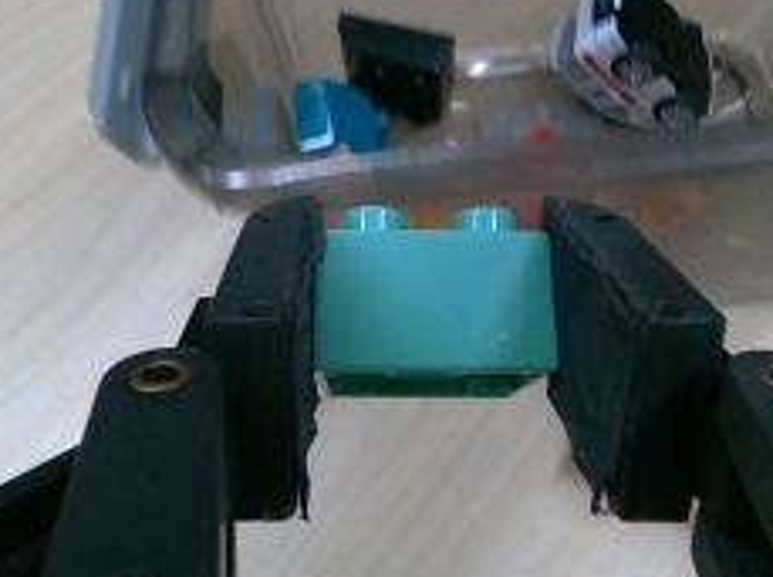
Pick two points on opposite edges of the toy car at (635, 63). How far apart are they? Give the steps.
True size ≈ 4.5 cm
Edges: (593, 107), (681, 18)
Size in pixels = √((681 − 593)² + (107 − 18)²) = 125 px
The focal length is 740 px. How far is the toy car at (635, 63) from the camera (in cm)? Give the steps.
Depth = focal length × true size ÷ size in pixels = 740 × 4.5 ÷ 125 = 26.6 cm
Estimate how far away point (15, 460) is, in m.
0.25
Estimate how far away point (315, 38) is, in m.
0.34
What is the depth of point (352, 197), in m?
0.14
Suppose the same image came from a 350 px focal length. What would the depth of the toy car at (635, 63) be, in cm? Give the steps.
Depth = focal length × true size ÷ size in pixels = 350 × 4.5 ÷ 125 = 12.6 cm
